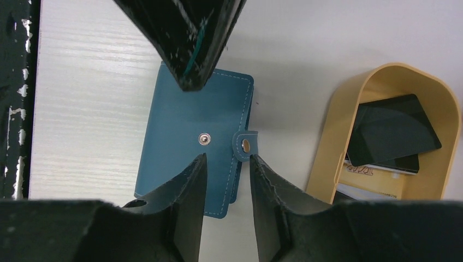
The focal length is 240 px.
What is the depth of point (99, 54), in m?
0.182
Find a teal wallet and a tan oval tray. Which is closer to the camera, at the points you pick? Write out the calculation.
Teal wallet: at (186, 131), depth ≈ 16.9 cm
Tan oval tray: at (334, 131), depth ≈ 19.2 cm
Compare the depths: 16.9 < 19.2
Answer: teal wallet
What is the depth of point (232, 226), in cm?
20.1
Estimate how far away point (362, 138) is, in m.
0.201
